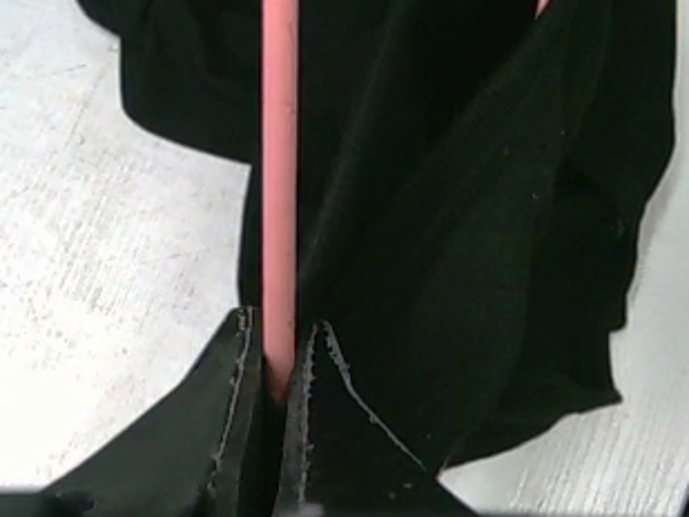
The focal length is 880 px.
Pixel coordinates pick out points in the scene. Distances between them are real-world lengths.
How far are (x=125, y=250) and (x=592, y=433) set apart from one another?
220 mm

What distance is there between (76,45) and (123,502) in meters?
0.395

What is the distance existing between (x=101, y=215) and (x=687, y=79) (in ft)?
0.899

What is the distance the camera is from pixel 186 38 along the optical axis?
0.406 metres

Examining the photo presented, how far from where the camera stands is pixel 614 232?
1.119 ft

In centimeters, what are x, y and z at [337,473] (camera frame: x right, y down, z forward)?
(-0.1, 2.0, 8.2)

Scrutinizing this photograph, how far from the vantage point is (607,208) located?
333 millimetres

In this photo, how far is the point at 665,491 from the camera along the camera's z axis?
359 millimetres

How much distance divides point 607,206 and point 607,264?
1.01 inches

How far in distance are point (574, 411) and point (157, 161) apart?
8.57 inches

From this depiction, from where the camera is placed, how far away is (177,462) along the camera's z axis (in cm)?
8.5

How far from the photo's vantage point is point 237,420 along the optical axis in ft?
0.316

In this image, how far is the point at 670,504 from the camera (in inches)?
14.08

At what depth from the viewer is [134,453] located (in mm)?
87

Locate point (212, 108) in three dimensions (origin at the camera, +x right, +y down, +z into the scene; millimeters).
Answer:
(-62, -70, 407)

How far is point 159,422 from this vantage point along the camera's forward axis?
96mm

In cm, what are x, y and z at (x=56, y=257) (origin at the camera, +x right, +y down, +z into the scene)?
(-13.6, -0.1, 40.9)
